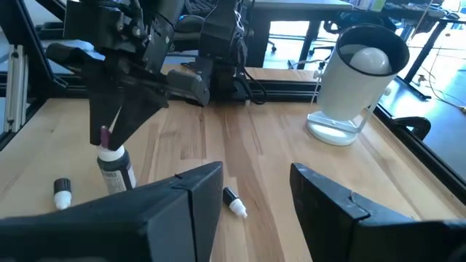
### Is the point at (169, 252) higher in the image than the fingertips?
no

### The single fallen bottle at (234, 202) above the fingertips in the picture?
no

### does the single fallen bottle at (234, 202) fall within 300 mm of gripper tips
yes

